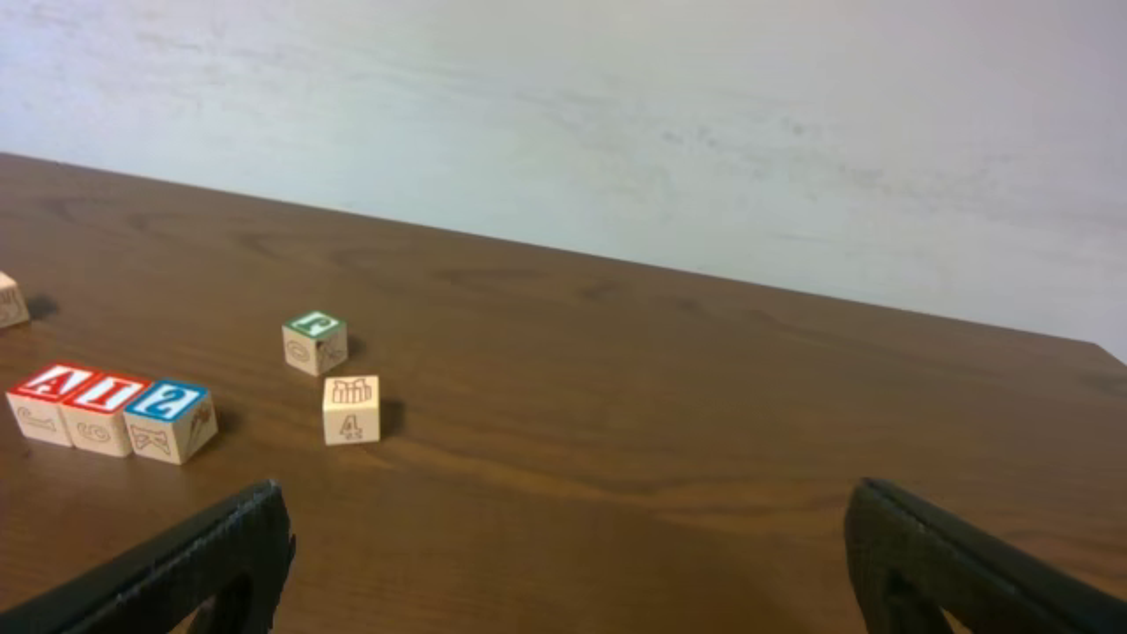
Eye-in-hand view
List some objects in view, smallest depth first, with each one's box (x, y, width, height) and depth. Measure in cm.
- wooden letter block: [60, 373, 91, 85]; 28.9 cm
- wooden letter block: [125, 380, 93, 85]; 28.9 cm
- wooden letter block: [7, 363, 92, 84]; 28.9 cm
- wooden letter block: [322, 375, 58, 71]; 31.8 cm
- wooden letter block: [284, 312, 65, 63]; 36.7 cm

